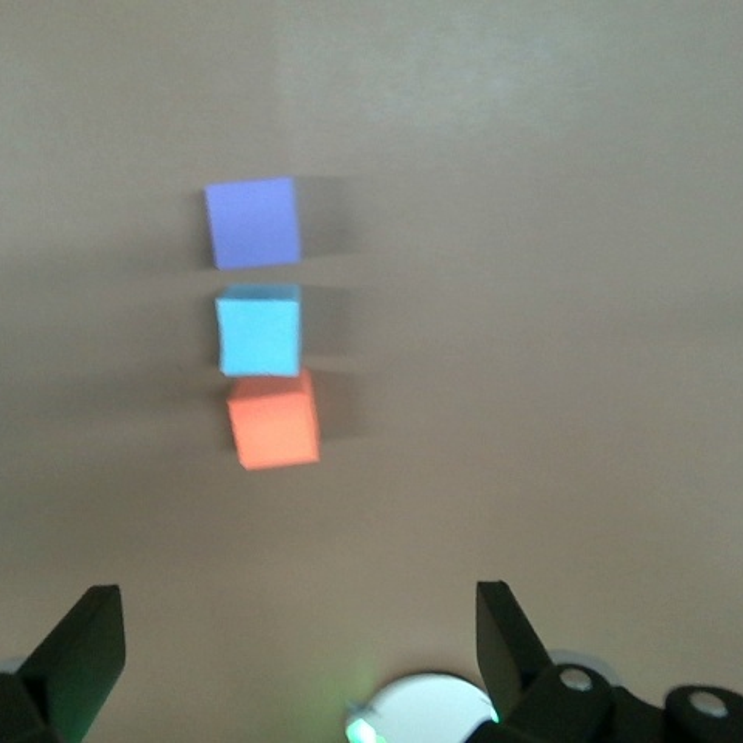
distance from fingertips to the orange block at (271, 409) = 32 centimetres
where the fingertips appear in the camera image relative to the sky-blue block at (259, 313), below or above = below
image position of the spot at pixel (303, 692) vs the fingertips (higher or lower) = lower
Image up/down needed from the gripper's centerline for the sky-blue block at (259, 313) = up
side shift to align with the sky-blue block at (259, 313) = 5 centimetres left
